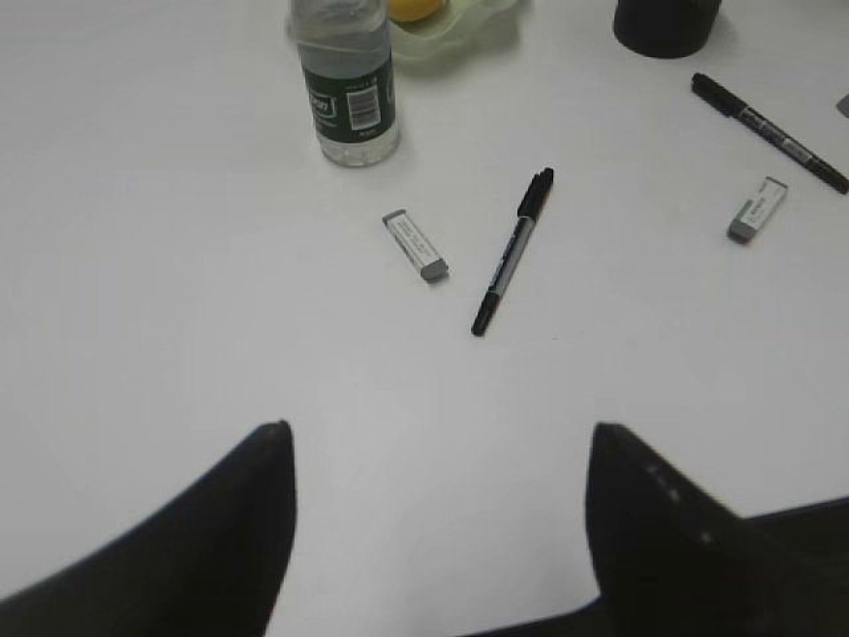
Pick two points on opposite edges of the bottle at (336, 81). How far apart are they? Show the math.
Physical size ≈ 5.4 cm
Edge pixels: (307, 85), (391, 76)
Size in pixels = sqrt((391 - 307)^2 + (85 - 76)^2) = 84 px
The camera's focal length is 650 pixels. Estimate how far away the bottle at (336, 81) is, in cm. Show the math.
Depth = focal length * physical size / size in pixels = 650 * 5.4 / 84 = 41.8 cm
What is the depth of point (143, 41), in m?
0.560
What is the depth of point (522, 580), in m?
0.312
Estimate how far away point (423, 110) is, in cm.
49.8
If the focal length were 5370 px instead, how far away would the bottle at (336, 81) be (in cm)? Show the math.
Depth = focal length * physical size / size in pixels = 5370 * 5.4 / 84 = 345.2 cm
